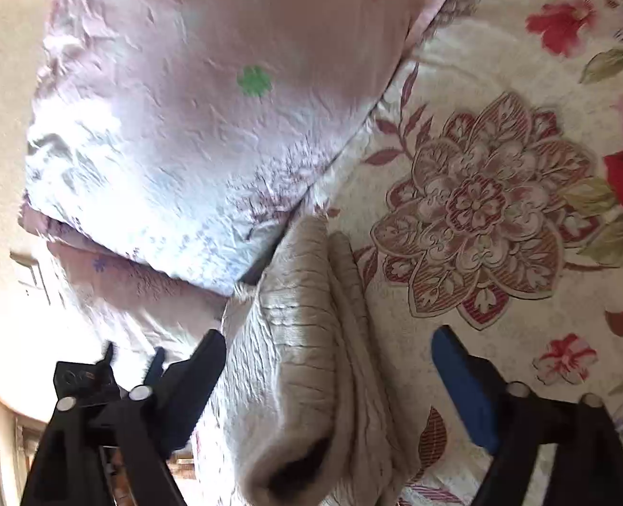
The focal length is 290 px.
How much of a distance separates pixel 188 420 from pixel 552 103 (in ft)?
0.69

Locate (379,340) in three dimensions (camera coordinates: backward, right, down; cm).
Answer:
(-18.3, 4.4, 5.8)

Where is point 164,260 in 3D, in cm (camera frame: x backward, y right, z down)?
(-32.1, -17.6, 0.9)

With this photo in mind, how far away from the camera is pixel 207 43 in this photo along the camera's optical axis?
14.8cm

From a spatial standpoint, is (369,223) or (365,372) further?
(369,223)

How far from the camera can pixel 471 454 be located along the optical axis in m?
0.10

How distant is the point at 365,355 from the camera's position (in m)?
0.18

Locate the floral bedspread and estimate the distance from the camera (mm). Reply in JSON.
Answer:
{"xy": [483, 210], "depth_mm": 136}

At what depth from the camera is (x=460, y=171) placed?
153mm

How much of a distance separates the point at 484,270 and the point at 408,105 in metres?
0.14

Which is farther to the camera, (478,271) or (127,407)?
(478,271)

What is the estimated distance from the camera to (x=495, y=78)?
13.0cm

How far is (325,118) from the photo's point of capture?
0.22m

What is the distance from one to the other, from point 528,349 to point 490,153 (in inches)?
4.16

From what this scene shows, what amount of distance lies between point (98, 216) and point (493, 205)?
36.0 cm

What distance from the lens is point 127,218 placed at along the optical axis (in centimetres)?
26.1

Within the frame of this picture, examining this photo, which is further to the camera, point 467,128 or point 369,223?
point 369,223

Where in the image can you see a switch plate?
[33, 272]

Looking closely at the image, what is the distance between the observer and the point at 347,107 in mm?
219

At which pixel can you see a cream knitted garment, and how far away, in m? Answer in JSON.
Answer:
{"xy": [310, 370], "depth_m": 0.157}
